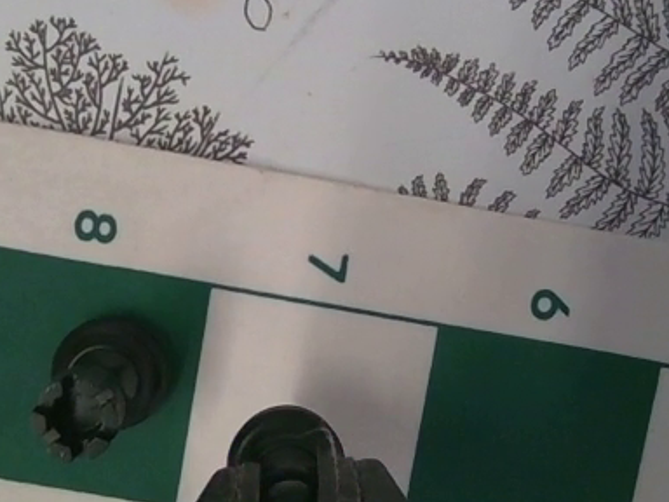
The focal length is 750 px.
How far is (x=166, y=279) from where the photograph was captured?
118 mm

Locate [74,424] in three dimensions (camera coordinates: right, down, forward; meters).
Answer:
(-0.034, 0.022, 0.095)

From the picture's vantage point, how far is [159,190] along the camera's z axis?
0.117 metres

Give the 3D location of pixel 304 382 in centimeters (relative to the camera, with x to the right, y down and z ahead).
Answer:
(-0.5, 2.1, 12.2)

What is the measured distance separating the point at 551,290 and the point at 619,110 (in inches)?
1.24

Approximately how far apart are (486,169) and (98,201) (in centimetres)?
6.3

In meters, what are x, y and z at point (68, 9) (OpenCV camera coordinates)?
(-0.042, -0.038, 0.115)

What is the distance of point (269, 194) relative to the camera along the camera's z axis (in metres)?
0.119

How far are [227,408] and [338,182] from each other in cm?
4.1

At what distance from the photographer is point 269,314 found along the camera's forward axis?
120 millimetres

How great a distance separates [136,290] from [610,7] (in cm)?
8.9

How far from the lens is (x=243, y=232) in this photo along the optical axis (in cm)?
11.9

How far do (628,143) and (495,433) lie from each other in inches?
2.05

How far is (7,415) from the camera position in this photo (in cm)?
11.7

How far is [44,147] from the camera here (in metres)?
0.115

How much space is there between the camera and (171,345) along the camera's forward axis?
0.119 m

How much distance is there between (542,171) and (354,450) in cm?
5.5

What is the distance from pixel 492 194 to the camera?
4.87 inches
